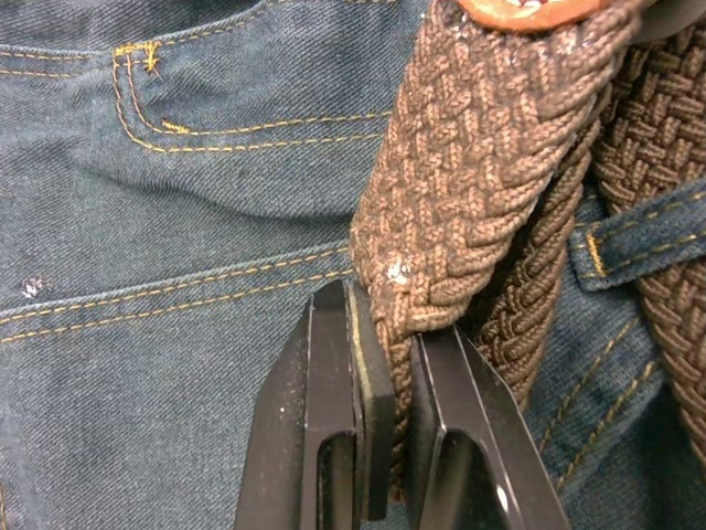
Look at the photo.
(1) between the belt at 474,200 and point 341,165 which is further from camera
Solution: Probably point 341,165.
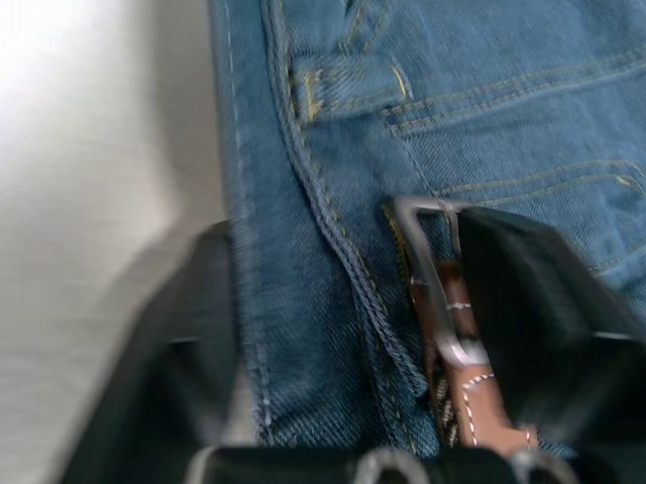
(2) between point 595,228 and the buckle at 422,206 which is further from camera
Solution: Probably point 595,228.
